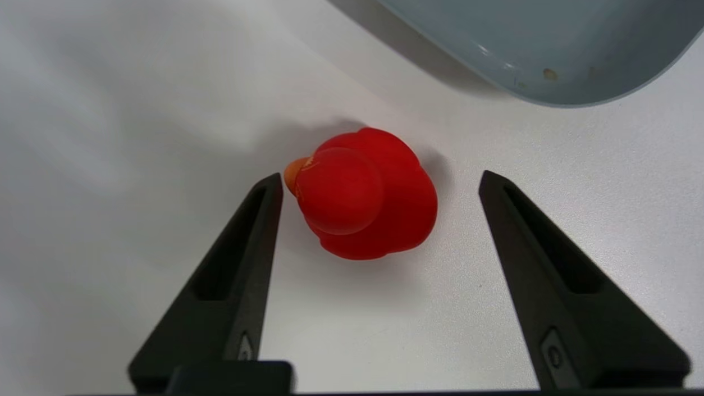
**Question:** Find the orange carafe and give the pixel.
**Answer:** not in frame

**Question:** Checking: how far is the spot at x=516, y=107 from my camera right now in metres?
**Answer:** 0.144

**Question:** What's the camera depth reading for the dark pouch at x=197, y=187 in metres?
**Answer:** dark pouch not visible

